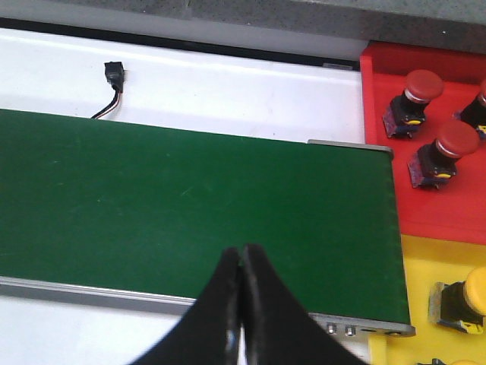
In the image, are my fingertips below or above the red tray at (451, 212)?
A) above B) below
B
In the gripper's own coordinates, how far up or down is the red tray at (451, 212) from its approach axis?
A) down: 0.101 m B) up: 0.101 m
A
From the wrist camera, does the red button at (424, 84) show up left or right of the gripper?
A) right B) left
A
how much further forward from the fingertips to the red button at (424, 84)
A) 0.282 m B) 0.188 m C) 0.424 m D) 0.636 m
A
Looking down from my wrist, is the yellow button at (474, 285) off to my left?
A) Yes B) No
B
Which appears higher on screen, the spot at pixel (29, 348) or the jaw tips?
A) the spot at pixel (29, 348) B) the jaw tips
B
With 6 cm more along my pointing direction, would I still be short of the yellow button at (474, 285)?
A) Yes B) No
A
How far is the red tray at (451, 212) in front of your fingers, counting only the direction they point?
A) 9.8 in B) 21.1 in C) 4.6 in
A
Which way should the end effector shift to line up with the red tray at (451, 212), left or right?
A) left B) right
B
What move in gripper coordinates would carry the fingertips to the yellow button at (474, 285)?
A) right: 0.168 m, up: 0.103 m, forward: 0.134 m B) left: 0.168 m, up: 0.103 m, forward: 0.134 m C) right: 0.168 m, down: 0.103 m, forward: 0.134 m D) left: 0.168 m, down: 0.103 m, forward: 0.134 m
C
